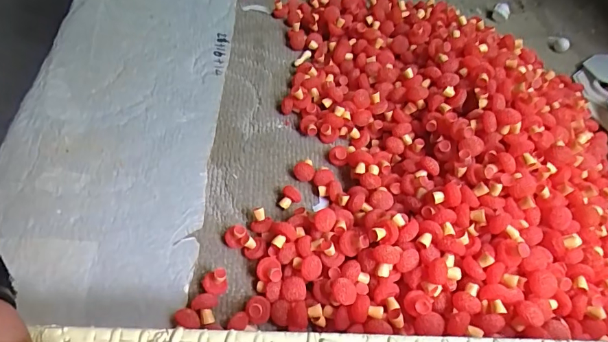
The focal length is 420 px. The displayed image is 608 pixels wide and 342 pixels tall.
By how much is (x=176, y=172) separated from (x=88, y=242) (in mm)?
106

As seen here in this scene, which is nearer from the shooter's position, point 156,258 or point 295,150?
point 156,258

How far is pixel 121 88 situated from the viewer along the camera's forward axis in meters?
0.498

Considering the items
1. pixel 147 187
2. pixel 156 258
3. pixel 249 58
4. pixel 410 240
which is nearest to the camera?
pixel 410 240

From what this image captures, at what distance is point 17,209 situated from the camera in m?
0.406

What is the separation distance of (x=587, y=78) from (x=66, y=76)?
65.9 centimetres

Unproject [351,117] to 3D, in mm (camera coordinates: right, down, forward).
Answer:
(53, -60, 467)

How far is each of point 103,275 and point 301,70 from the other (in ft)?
1.033

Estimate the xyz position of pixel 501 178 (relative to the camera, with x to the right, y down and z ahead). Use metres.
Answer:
(0.178, 0.006, 0.375)

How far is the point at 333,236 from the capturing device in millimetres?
370

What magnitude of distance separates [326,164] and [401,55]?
167 mm

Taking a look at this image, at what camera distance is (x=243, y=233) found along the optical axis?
0.385 meters

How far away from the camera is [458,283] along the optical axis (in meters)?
0.351

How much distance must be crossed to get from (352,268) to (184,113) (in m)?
0.267

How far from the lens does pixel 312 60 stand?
0.533 meters

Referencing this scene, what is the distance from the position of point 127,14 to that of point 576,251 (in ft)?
1.943

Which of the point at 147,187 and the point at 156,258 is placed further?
the point at 147,187

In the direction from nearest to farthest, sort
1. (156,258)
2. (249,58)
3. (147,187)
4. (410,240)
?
(410,240), (156,258), (147,187), (249,58)

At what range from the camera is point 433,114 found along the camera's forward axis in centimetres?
44.3

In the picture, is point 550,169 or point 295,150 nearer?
point 550,169

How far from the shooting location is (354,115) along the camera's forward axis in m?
0.468

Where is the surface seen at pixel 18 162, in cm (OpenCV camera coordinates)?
(-29.3, -0.9, 42.9)

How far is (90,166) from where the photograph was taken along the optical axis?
43.3 centimetres
